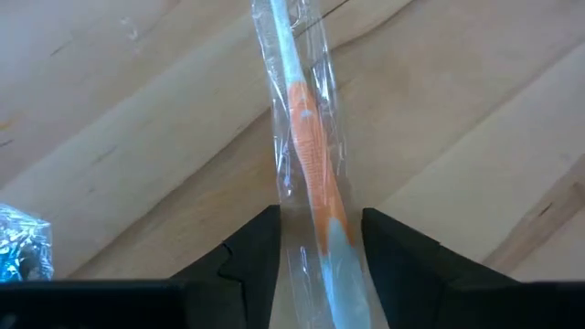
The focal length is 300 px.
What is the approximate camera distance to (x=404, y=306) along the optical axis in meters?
0.075

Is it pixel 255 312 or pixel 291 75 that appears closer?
pixel 255 312

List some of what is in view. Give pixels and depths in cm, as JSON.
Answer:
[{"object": "wrapped orange toothbrush", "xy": [309, 145], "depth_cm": 10.2}, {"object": "counter", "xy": [475, 137], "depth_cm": 11.0}]

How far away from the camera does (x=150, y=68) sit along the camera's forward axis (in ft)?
0.326

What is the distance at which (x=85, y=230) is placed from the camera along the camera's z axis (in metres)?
0.099

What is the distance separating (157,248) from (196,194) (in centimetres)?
2.3

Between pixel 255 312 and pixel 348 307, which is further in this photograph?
pixel 348 307

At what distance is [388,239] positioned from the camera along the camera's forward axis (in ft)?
0.271

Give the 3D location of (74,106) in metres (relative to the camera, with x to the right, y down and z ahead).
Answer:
(-0.074, -0.020, 0.098)

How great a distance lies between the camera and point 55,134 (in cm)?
9.7

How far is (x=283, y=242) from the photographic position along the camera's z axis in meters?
0.103

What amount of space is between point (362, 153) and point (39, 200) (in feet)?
0.362

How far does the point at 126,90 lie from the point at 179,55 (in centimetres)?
2.1

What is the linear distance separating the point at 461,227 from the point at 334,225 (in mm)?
49

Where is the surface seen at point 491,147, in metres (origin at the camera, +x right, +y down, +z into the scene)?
(0.074, -0.007, 0.110)

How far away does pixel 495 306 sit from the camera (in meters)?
0.045

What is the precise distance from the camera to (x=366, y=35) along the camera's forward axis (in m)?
0.105
